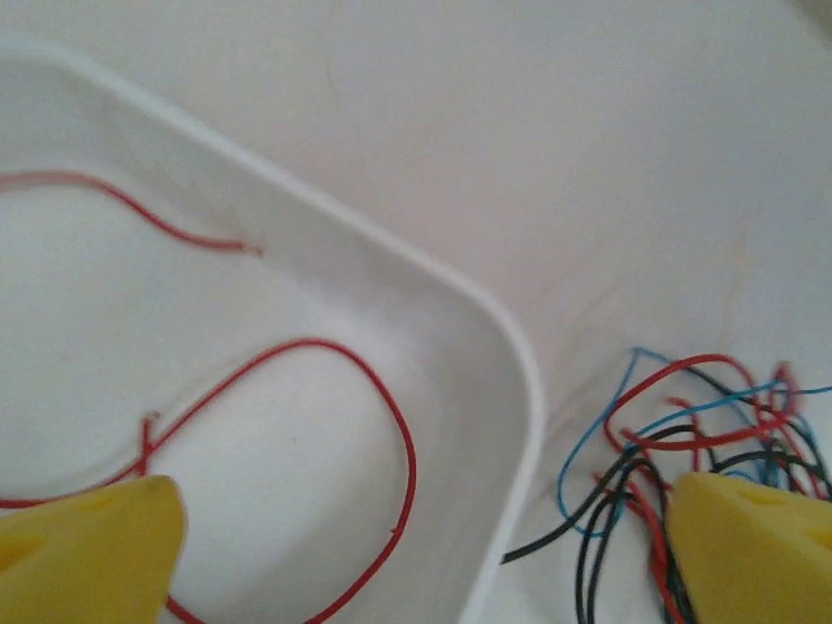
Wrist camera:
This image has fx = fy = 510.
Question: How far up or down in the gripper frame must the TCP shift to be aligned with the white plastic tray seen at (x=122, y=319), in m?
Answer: down by 0.021 m

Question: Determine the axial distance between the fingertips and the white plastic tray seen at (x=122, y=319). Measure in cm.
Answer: 11.7 cm

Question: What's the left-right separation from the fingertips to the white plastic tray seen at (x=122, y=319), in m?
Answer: left by 0.123 m

